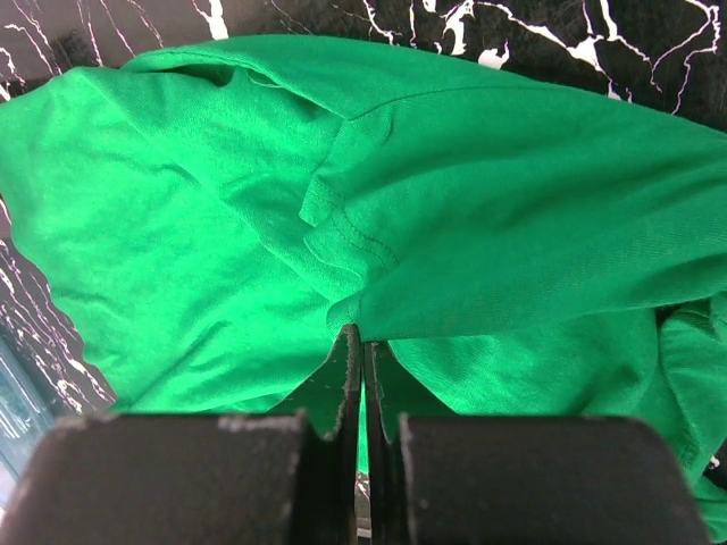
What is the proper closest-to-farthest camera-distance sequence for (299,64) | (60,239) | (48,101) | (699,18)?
1. (699,18)
2. (299,64)
3. (48,101)
4. (60,239)

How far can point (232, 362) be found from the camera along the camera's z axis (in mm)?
327

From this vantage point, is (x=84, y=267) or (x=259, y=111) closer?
(x=259, y=111)

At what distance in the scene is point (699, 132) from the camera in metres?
0.142

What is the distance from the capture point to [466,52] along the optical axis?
174 millimetres

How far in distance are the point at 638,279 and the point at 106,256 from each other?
369mm

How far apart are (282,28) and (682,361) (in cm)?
22.5

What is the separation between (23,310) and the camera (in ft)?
1.619

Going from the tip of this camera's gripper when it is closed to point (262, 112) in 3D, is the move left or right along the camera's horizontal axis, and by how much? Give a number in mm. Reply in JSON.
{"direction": "left", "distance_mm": 44}

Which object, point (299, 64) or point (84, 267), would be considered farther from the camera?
point (84, 267)

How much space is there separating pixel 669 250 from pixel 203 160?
201 millimetres

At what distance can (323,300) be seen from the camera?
10.45 inches

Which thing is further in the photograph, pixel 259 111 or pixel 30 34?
pixel 30 34

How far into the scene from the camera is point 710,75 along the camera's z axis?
14.5 cm

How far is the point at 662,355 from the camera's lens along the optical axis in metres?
0.178

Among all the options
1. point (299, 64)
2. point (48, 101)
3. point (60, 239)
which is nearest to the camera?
point (299, 64)

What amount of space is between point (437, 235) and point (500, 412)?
0.085 m

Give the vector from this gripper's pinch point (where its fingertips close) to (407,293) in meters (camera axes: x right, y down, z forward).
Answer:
(0.016, -0.013, 0.015)

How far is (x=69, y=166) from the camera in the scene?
12.11 inches

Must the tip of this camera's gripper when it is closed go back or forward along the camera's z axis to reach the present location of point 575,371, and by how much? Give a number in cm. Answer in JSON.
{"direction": "forward", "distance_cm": 3.5}

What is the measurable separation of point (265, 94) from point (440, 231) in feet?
0.312

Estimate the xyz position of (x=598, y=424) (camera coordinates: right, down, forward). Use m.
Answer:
(0.018, 0.011, 0.034)

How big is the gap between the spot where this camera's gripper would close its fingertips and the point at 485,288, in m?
0.045

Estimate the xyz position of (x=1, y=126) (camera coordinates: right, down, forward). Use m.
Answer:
(-0.281, -0.116, 0.337)

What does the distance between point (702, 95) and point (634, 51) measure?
27 millimetres

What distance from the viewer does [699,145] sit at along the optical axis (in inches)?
5.59

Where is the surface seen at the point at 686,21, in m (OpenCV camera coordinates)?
(0.102, -0.082, 0.141)
